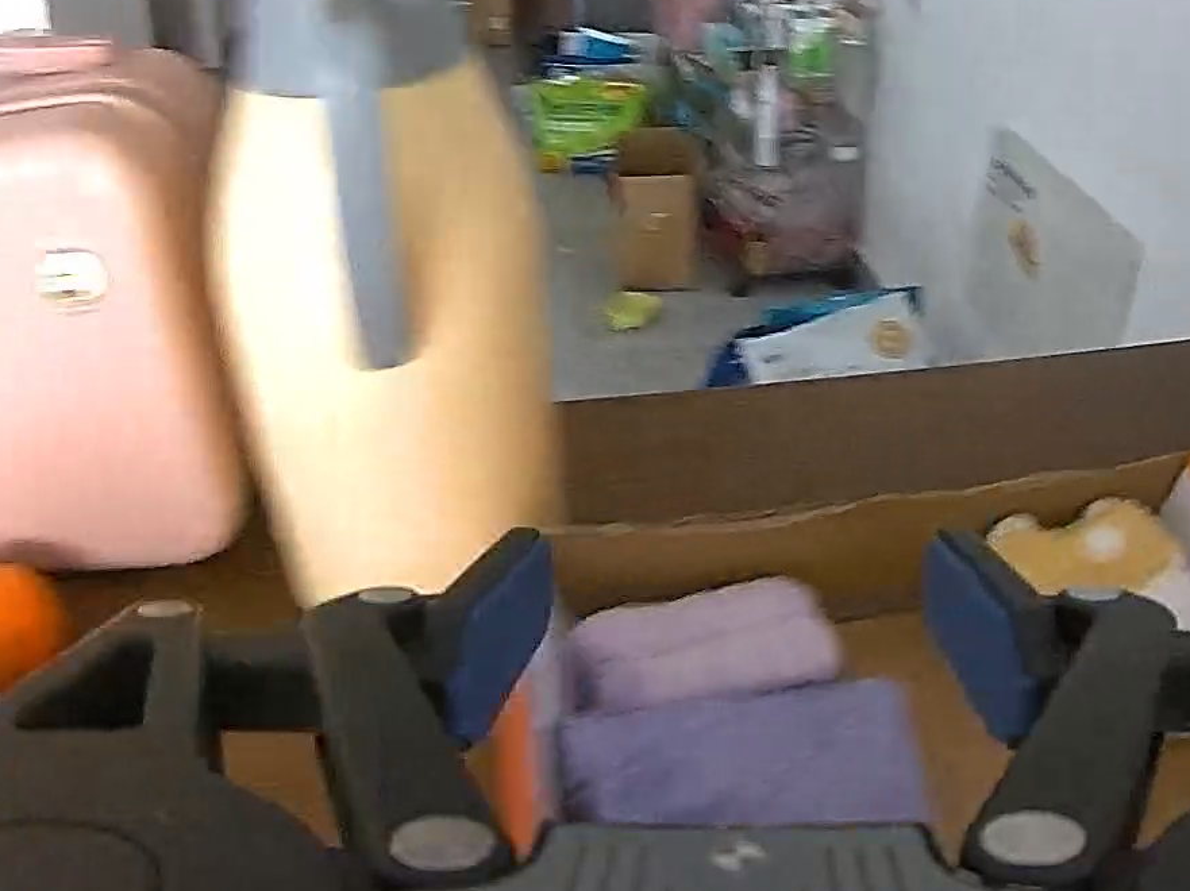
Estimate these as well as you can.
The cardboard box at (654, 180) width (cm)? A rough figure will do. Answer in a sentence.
The real-world width of the cardboard box at (654, 180) is close to 17 cm.
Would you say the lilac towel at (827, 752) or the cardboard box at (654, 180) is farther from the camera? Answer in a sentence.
Comparing how far the lilac towel at (827, 752) and the cardboard box at (654, 180) are from the camera, the farther is the cardboard box.
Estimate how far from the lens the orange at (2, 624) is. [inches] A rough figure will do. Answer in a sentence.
The depth of the orange at (2, 624) is 14 in.
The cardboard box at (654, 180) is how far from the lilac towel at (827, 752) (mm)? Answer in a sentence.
A string stretched from the lilac towel at (827, 752) to the cardboard box at (654, 180) would measure 1801 mm.
